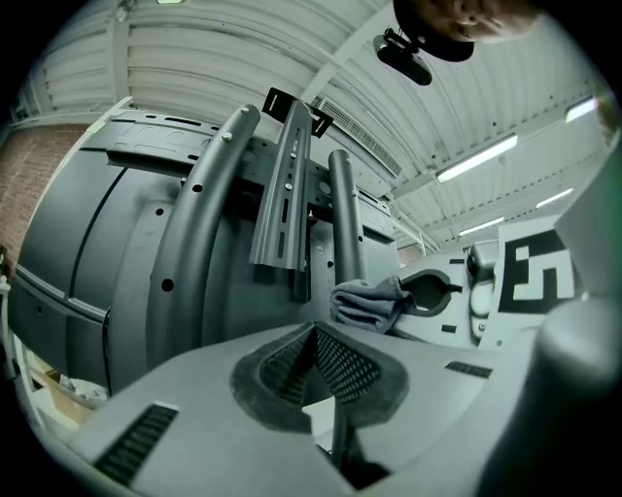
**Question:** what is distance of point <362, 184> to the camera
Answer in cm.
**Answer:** approximately 171.8 centimetres

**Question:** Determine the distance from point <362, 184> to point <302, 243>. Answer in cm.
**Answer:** approximately 183.3 centimetres

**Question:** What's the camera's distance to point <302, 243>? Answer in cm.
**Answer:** approximately 21.7 centimetres

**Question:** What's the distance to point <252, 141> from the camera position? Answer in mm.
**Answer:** approximately 227 millimetres

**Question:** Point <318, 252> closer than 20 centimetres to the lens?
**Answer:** no

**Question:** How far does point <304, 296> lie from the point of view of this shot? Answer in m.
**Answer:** approximately 0.238 metres

